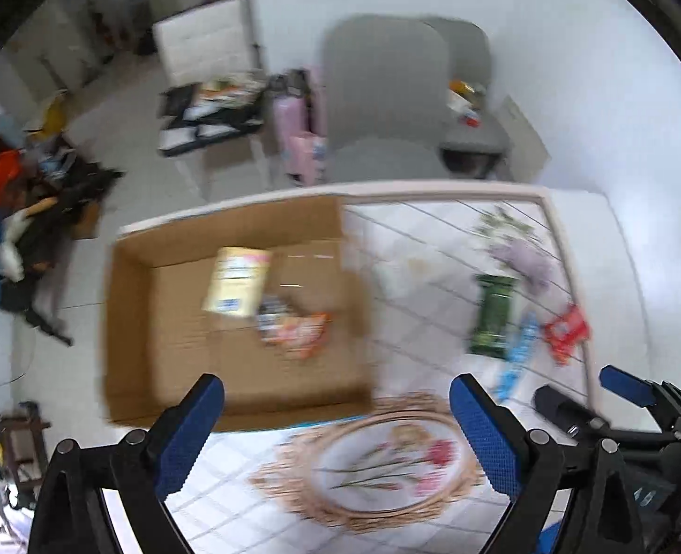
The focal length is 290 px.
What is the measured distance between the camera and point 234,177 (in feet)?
4.459

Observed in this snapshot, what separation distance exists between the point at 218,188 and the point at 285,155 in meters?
0.447

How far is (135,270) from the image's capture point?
364mm

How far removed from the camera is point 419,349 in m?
0.387

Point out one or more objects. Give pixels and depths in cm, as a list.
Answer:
- orange snack bag (298,332): 34.1 cm
- cardboard box (154,330): 37.6 cm
- yellow packet (237,281): 36.0 cm
- blue packet (519,359): 36.7 cm
- red packet (565,332): 37.4 cm
- green packet (492,314): 37.2 cm

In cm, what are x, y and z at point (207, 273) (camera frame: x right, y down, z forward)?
(-20.4, -0.7, 41.0)

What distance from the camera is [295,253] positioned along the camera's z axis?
0.423 meters

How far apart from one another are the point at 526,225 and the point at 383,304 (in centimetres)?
33.4

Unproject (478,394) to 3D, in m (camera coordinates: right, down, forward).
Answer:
(0.050, 0.042, 0.089)

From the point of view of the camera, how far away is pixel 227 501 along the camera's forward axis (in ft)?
0.990

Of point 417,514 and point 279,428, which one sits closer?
point 279,428

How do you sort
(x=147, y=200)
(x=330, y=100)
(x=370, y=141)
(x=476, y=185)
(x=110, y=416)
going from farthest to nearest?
(x=147, y=200) → (x=370, y=141) → (x=330, y=100) → (x=476, y=185) → (x=110, y=416)

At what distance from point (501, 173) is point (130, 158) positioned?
2.185 m

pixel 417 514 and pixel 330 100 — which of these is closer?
pixel 417 514

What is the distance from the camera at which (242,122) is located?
90.2 cm

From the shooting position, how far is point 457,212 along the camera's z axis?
0.466 metres

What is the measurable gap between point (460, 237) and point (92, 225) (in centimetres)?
186.2

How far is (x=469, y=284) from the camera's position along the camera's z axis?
42.1cm
